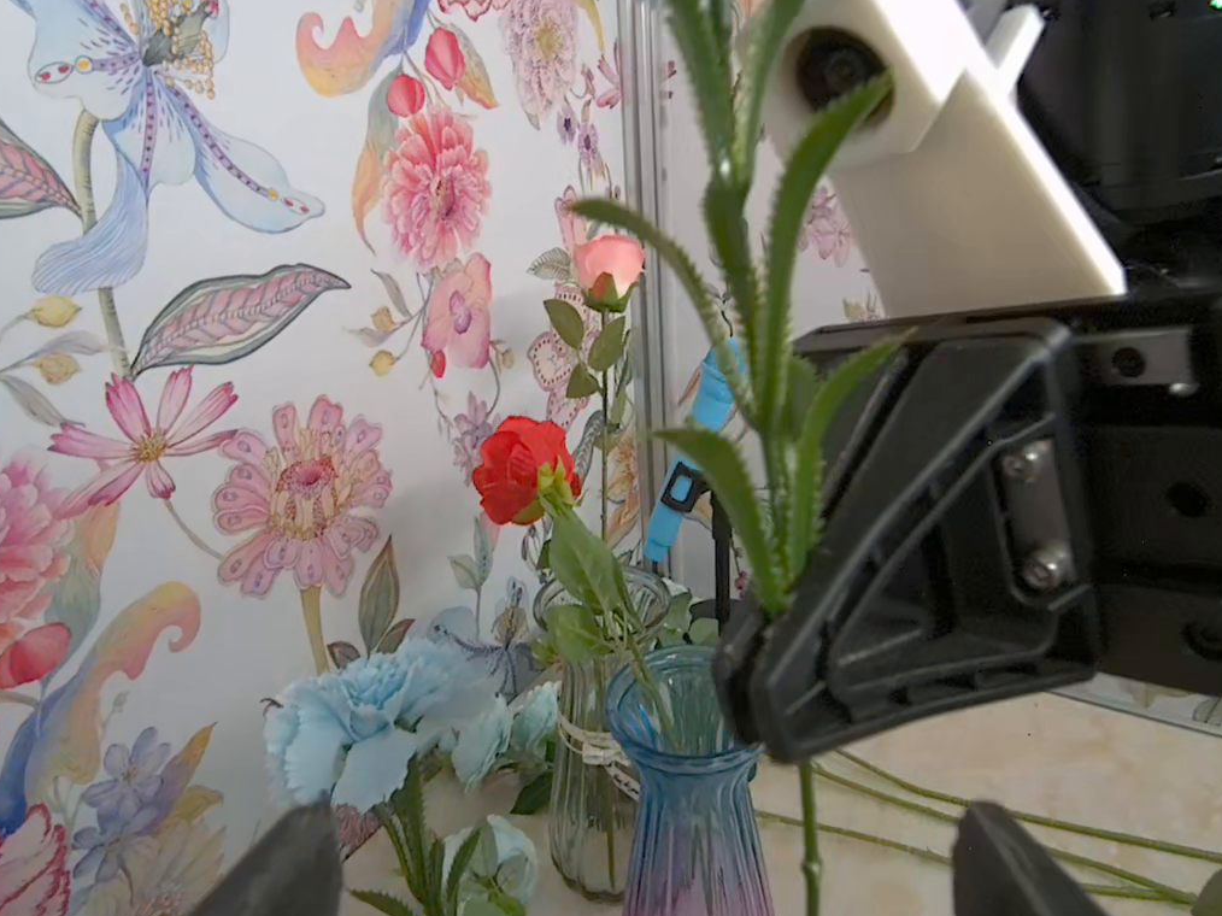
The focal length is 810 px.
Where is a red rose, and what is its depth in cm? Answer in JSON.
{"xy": [526, 450], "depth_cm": 55.7}
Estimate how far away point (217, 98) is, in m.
0.505
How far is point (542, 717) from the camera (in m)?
0.705
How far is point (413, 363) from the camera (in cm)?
67.1
